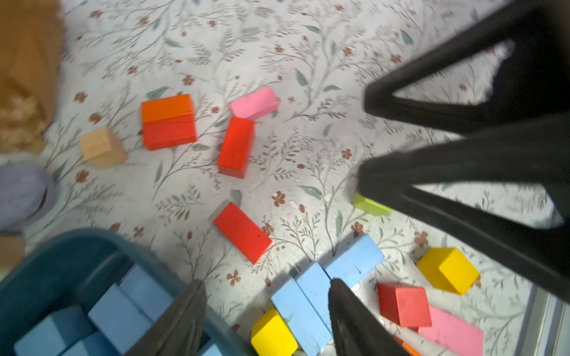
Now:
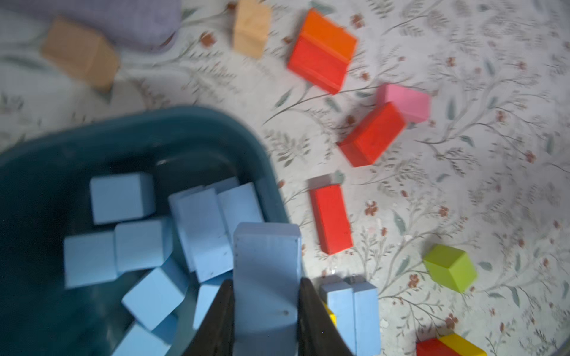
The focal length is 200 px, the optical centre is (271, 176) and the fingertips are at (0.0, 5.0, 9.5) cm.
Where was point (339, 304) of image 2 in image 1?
[290, 300]
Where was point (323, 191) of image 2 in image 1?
[222, 217]
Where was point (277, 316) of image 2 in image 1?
out of view
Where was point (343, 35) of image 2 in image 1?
[176, 100]
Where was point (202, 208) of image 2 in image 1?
[112, 306]
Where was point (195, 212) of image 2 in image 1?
[108, 313]
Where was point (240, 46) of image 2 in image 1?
[104, 164]
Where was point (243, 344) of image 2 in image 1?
out of view
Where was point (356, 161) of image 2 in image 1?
[238, 174]
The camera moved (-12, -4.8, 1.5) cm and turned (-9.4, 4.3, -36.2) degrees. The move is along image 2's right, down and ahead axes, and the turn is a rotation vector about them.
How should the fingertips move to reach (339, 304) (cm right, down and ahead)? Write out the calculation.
In image 1: (290, 300)
Lens distortion: small
Without the rotation = (290, 300) rotated by (9.4, -4.3, 36.2) degrees = (213, 245)
Disparity in x = 213 - 339 = -126 px
Pixels from centre = 213 - 271 = -58 px
Depth = (focal length × move right - pixels from centre × move ahead) / disparity = (200 × (-12) - (-58) × 1.5) / (-126) = (-2400 - (-87)) / (-126) = -2313 / (-126) = 18.4 cm
Right of the camera ≈ 6.3 cm
Down from the camera ≈ 11.2 cm
Offset = (right, down, depth) - fingertips = (6.3, 11.2, 18.4) - (0.0, 5.0, 9.5) = (6.3, 6.2, 8.9) cm
Between the fingers? no
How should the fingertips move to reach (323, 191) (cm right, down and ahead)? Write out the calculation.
In image 1: (222, 217)
Lens distortion: small
Without the rotation = (222, 217) rotated by (9.4, -4.3, 36.2) degrees = (202, 144)
Disparity in x = 202 - 323 = -121 px
Pixels from centre = 202 - 271 = -69 px
Depth = (focal length × move right - pixels from centre × move ahead) / disparity = (200 × (-12) - (-69) × 1.5) / (-121) = (-2400 - (-103.5)) / (-121) = -2296.5 / (-121) = 19.0 cm
Right of the camera = (x - centre x) × depth / focal length = (323 - 271) × 19.0 / 200 = 4.9 cm
Down from the camera = (y - centre y) × depth / focal length = (191 - 176) × 19.0 / 200 = 1.4 cm
Offset = (right, down, depth) - fingertips = (4.9, 1.4, 19.0) - (0.0, 5.0, 9.5) = (4.9, -3.6, 9.5) cm
Between the fingers? no
